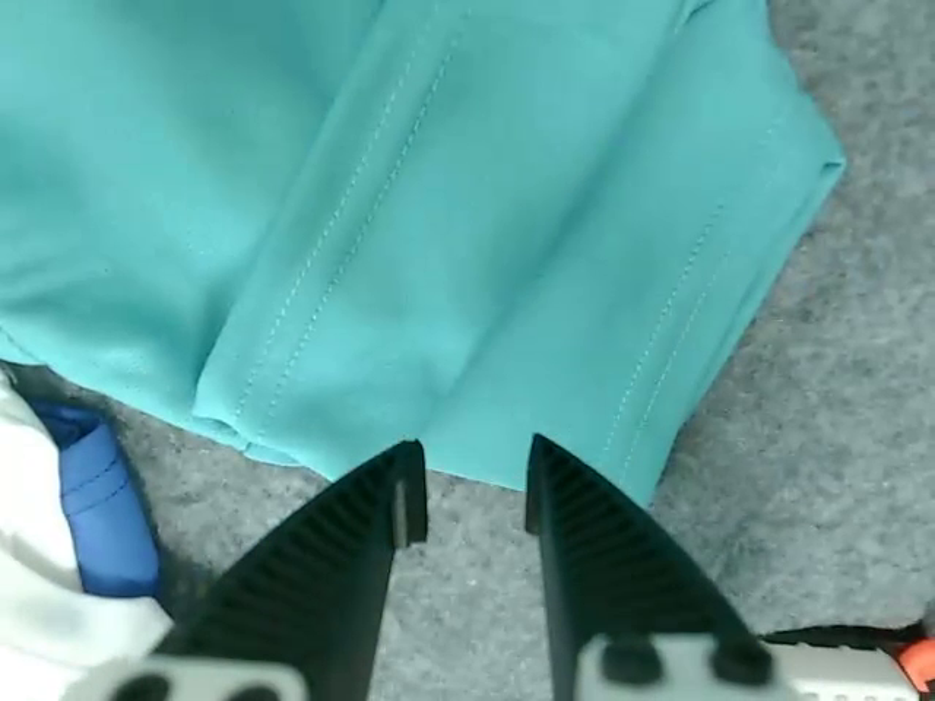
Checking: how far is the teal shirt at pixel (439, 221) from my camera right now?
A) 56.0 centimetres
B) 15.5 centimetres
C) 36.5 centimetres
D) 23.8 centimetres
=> B) 15.5 centimetres
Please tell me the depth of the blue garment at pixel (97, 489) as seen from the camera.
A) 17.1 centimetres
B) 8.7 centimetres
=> A) 17.1 centimetres
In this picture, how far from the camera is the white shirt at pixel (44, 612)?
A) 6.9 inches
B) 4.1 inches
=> A) 6.9 inches
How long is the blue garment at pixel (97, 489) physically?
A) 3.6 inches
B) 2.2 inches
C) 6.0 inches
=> B) 2.2 inches
